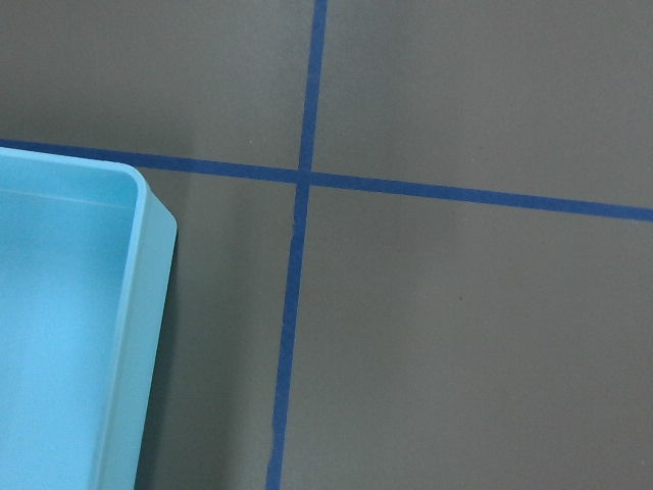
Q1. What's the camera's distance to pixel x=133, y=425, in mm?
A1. 293 mm.

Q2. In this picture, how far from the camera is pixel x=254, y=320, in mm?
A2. 355 mm.

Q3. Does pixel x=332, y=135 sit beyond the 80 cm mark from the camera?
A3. Nope.

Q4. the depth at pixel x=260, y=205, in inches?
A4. 14.4 in.

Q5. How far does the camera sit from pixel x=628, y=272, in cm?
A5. 37.8 cm.

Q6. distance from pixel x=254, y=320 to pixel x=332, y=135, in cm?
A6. 15.7 cm.

